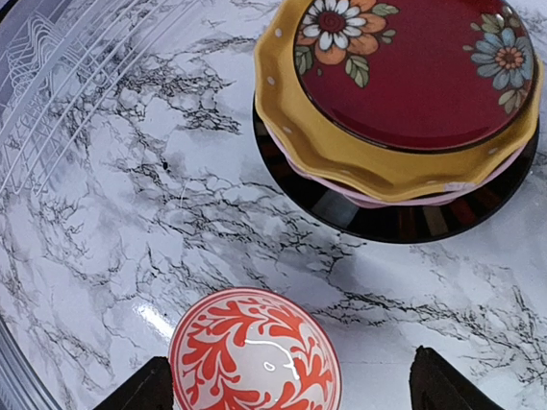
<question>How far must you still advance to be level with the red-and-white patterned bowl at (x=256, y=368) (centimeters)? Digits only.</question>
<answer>8.6</answer>
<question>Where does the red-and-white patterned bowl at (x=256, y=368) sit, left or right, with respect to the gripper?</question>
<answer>left</answer>
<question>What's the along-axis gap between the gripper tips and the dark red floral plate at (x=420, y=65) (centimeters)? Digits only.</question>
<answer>14.4</answer>
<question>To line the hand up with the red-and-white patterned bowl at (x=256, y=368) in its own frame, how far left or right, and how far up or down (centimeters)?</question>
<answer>left: 2.4, then down: 11.7</answer>
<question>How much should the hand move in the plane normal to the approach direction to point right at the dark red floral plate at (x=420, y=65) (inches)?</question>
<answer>right: 3.3, then up: 3.4</answer>
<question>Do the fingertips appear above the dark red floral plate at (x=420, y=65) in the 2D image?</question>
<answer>no</answer>
